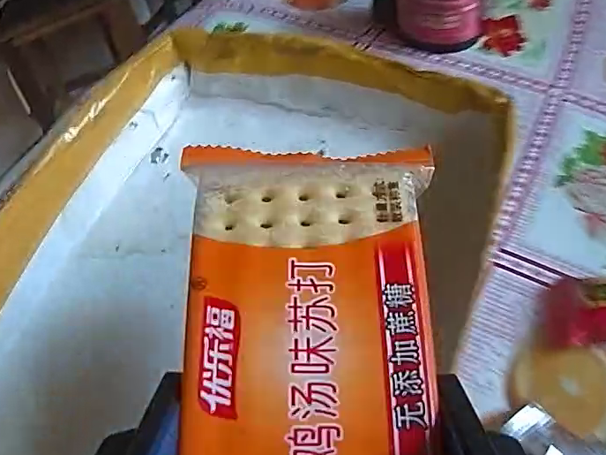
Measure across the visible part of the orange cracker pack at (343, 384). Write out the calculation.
Physical span: about 5.2 cm
Opposite edges: (182, 383), (435, 385)
Span in pixels = sqrt((435 - 182)^2 + (385 - 383)^2) = 253 px
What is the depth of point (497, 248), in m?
0.222
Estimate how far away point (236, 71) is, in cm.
27.8
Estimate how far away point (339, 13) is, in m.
0.344
